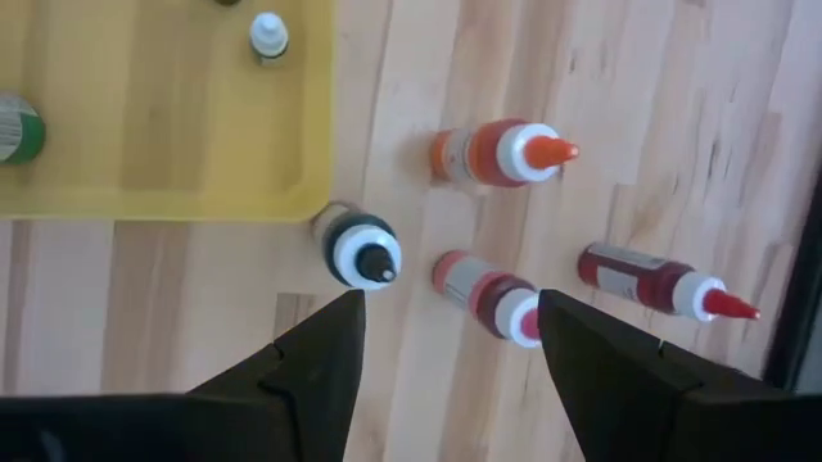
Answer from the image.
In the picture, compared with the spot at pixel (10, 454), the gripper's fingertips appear higher.
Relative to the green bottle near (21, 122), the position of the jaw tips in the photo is lower.
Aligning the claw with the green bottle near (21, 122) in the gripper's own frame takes 19cm left and 4cm up.
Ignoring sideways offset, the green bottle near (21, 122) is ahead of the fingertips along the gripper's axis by 10cm.
